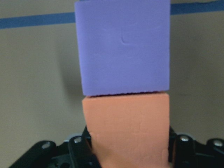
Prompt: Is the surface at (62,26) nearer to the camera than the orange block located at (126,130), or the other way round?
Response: The orange block located at (126,130)

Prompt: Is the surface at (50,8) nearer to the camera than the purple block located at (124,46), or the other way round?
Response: The purple block located at (124,46)

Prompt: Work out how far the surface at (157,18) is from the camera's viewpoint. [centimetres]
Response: About 9.7 cm

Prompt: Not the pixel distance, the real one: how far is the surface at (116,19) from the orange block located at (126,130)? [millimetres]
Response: About 73 mm

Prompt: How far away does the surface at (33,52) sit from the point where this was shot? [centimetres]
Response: About 17.1 cm

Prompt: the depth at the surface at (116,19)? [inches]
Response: About 3.9 in

